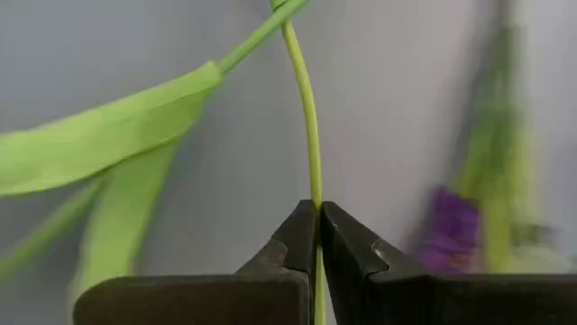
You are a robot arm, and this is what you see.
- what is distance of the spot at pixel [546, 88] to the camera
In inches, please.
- 8.9 in
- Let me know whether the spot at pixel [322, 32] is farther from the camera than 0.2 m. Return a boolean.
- false
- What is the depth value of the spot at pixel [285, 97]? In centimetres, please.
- 13.4 cm
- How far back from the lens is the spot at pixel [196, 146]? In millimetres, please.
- 118 mm
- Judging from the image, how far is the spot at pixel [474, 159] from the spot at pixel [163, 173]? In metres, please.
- 0.170 m
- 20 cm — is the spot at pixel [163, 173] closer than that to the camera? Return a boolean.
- true
